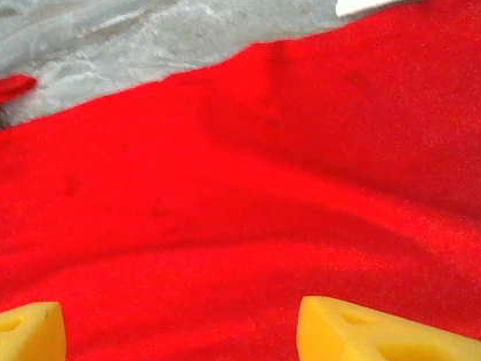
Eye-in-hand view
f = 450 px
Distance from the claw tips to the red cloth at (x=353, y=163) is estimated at 17.1 centimetres.
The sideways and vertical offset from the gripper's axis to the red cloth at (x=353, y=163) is 9.3 centimetres right and 3.3 centimetres down.
